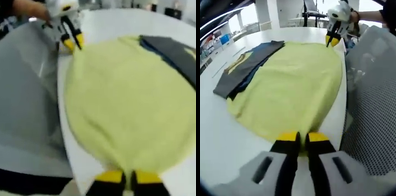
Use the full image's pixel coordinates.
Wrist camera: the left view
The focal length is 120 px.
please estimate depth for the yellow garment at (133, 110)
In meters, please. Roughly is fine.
Approximately 0.15 m
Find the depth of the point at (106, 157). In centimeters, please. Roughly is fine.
Approximately 12 cm
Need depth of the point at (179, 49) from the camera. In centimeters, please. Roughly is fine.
Approximately 27 cm
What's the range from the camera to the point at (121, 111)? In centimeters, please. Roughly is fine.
Approximately 15 cm
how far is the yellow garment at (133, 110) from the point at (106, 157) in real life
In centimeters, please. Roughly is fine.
Approximately 7 cm
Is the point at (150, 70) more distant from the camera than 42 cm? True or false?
False
